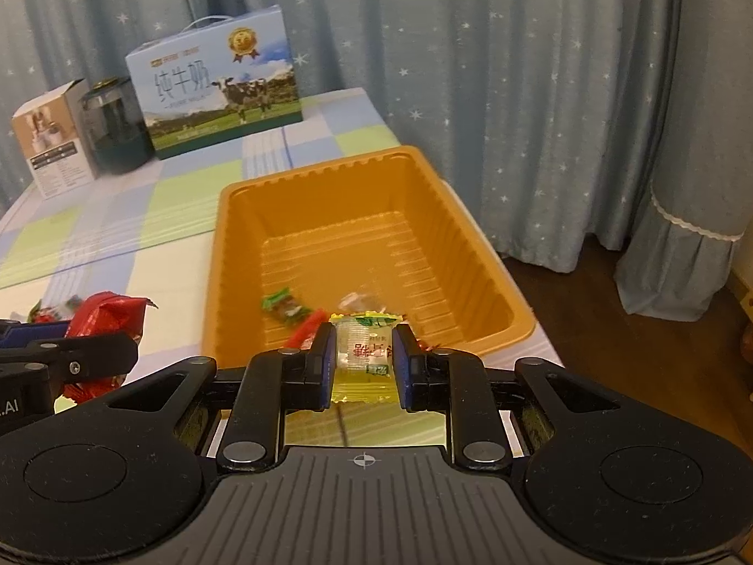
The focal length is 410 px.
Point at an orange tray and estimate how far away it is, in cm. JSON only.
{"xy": [378, 223], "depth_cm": 44.9}
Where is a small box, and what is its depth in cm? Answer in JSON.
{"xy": [217, 83], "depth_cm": 62.8}
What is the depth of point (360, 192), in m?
0.447
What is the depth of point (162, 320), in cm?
37.3
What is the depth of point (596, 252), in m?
1.400
